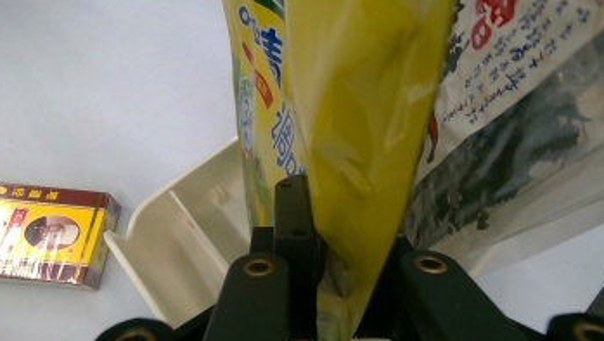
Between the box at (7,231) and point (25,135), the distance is 3 inches.
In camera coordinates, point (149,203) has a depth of 8 inches.
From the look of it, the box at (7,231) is 9 inches from the camera.
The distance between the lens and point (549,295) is 11 inches.
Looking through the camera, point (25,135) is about 11 inches away.
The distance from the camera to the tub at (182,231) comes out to 9 inches.
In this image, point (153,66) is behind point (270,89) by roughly 8 inches.
